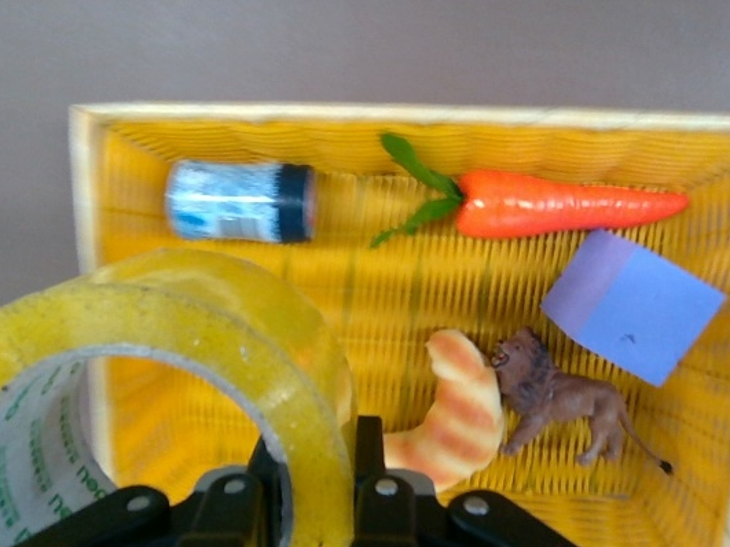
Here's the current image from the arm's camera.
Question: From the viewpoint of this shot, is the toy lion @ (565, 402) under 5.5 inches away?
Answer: No

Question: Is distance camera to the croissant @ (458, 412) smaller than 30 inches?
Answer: Yes

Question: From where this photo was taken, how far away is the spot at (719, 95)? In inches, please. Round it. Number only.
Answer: 13

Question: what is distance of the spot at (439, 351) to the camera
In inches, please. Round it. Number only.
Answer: 14

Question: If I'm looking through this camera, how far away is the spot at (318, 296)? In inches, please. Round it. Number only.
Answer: 14

